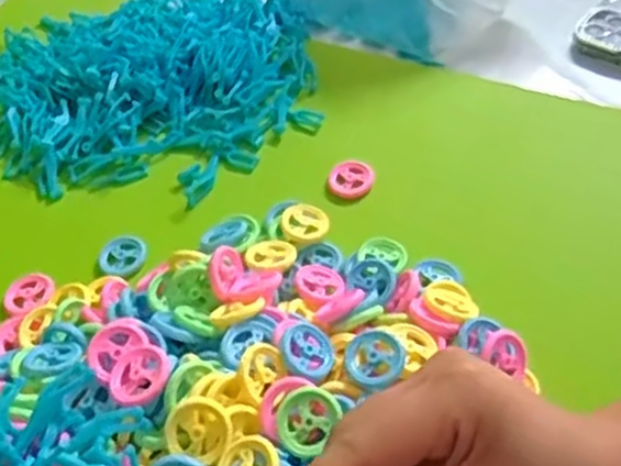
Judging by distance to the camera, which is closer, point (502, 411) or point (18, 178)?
point (502, 411)

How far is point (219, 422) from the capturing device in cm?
37.3

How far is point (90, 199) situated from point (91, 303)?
0.310 ft

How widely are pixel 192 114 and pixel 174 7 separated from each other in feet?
0.44

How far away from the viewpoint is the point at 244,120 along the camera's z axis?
1.815 ft

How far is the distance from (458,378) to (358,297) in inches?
5.65

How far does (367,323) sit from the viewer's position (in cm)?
42.4

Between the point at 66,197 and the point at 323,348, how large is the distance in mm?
235

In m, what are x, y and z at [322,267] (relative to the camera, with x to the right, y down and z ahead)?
(0.007, 0.018, 0.465)

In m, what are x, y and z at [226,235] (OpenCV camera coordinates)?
(-0.050, 0.000, 0.485)

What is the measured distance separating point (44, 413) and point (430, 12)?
1.178 ft

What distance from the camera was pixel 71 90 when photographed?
22.73 inches

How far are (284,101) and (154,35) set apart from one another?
0.402ft

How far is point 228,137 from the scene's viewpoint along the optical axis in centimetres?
54.6

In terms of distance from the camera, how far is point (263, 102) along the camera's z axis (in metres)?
0.56

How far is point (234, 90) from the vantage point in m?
0.56

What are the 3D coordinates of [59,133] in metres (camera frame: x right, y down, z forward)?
(-0.175, -0.071, 0.553)

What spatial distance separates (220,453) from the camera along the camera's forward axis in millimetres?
370

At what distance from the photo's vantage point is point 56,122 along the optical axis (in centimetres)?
56.0
